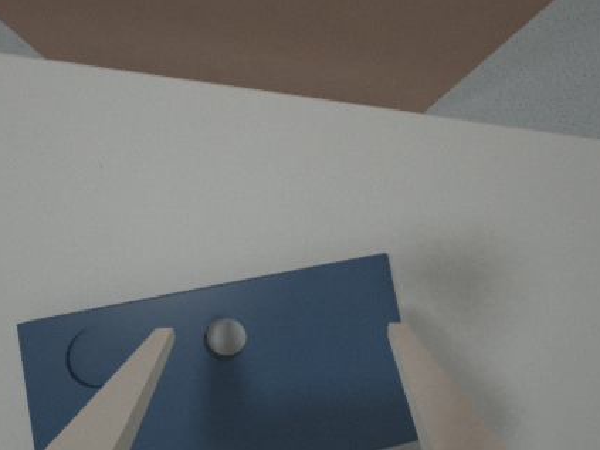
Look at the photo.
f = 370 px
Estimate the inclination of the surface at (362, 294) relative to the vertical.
90°
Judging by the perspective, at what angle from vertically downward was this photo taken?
6°
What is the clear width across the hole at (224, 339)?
2.3 cm
